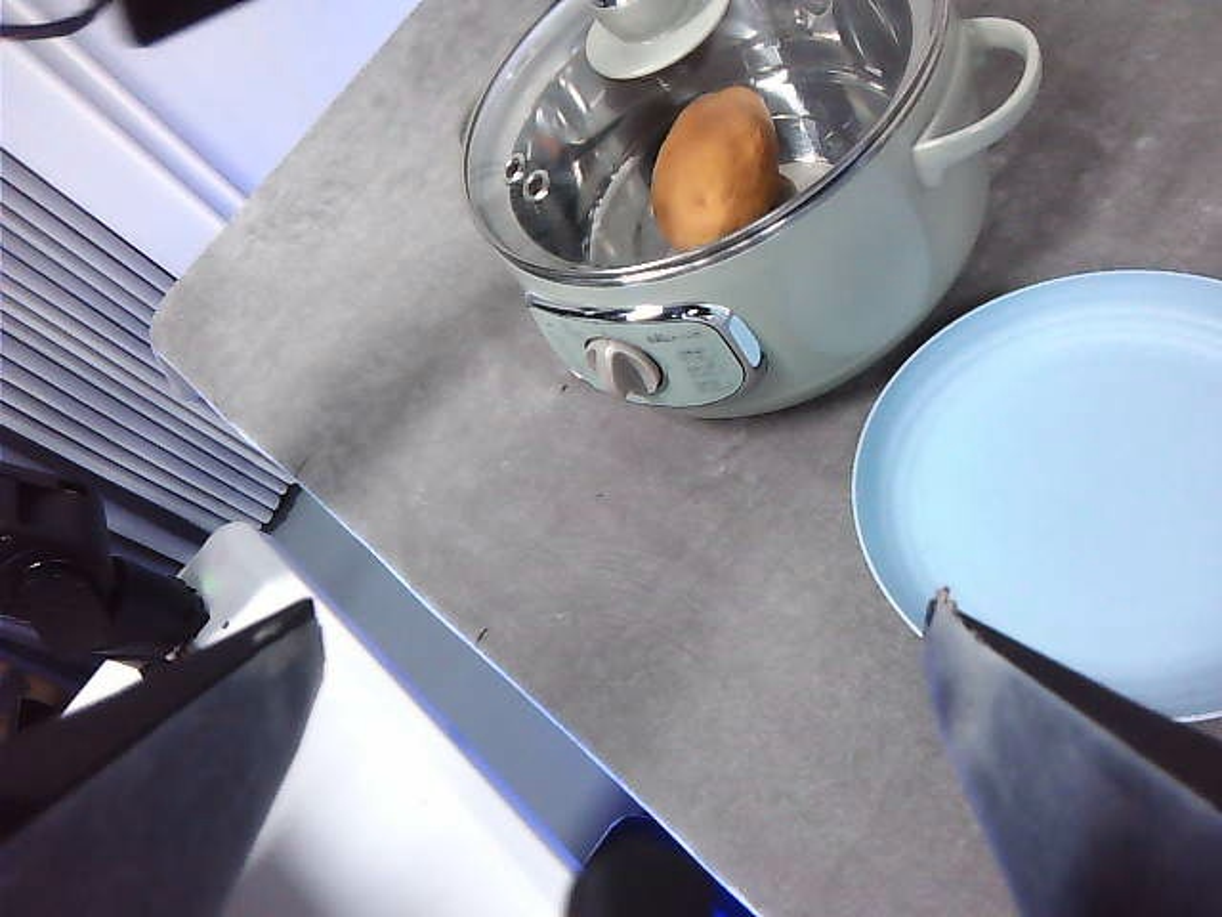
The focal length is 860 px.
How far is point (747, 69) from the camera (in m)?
0.47
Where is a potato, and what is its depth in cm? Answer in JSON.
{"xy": [715, 172], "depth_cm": 41.7}
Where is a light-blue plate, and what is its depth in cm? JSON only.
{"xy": [1037, 469], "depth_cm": 38.2}
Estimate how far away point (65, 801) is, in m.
0.08
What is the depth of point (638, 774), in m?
0.40
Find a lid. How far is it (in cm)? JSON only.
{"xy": [566, 138], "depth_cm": 48.0}
